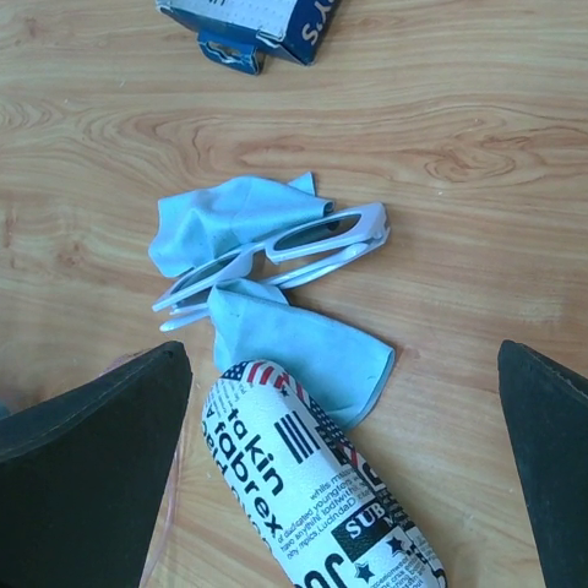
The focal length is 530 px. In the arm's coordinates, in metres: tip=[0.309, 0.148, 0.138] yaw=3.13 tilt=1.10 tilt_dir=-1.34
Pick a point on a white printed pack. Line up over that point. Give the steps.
White printed pack: pixel (339, 533)
Spot straight below the gripper: (445, 366)
Offset right in the image ≈ -0.040 m
Offset up in the image ≈ -0.073 m
Image right, in the arm's axes = (cos(yaw), sin(yaw)) = (cos(3.13), sin(3.13)) = (-1.000, 0.012)
Image up, in the arm's axes = (-sin(yaw), cos(yaw)) = (-0.012, -1.000)
Move = offset right * image right + offset up * image up = -0.040 * (-1.000, 0.012) + (-0.073) * (-0.012, -1.000) = (0.041, 0.073) m
New position = tip + move = (0.309, 0.148) + (0.041, 0.073) = (0.350, 0.221) m
Distance to move = sqrt(0.041^2 + 0.073^2) = 0.084 m
Lined up before moving (within 0.02 m)? 0.084 >= 0.02, so no
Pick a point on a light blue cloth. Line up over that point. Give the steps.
Light blue cloth: pixel (328, 354)
Spot straight below the gripper: (445, 366)
Offset right in the image ≈ -0.061 m
Offset up in the image ≈ 0.007 m
Image right, in the arm's axes = (cos(yaw), sin(yaw)) = (cos(3.13), sin(3.13)) = (-1.000, 0.012)
Image up, in the arm's axes = (-sin(yaw), cos(yaw)) = (-0.012, -1.000)
Move = offset right * image right + offset up * image up = -0.061 * (-1.000, 0.012) + 0.007 * (-0.012, -1.000) = (0.061, -0.008) m
New position = tip + move = (0.309, 0.148) + (0.061, -0.008) = (0.370, 0.140) m
Distance to move = sqrt(0.061^2 + (-0.008)^2) = 0.062 m
Lined up before moving (within 0.02 m)? 0.062 >= 0.02, so no
